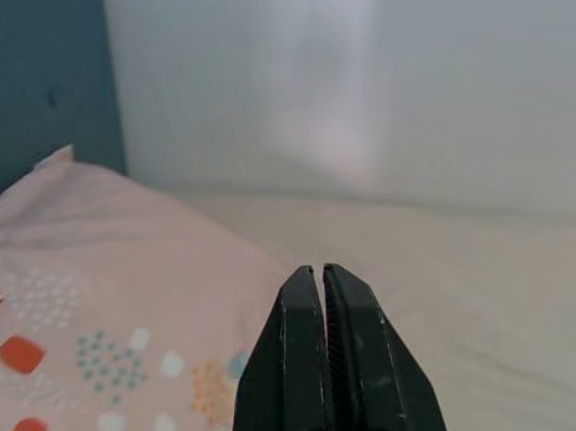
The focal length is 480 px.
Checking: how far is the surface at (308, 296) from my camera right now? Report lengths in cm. Maybe 9 cm.
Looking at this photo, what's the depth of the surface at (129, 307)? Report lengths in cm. Around 42 cm.
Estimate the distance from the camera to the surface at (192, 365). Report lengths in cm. Depth: 43 cm.
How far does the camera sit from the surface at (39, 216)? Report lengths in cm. I'd say 51 cm.
